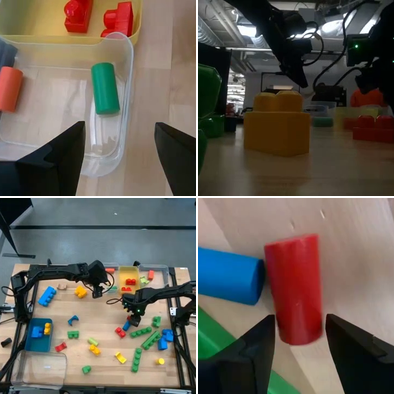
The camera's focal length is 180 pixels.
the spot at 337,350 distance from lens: 9.5 centimetres
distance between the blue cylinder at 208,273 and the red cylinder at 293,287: 4.8 centimetres
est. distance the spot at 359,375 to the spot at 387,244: 7.1 centimetres
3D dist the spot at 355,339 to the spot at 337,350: 2.1 centimetres
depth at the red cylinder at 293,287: 9.3 centimetres
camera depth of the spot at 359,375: 7.3 centimetres
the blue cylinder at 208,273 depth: 9.6 centimetres
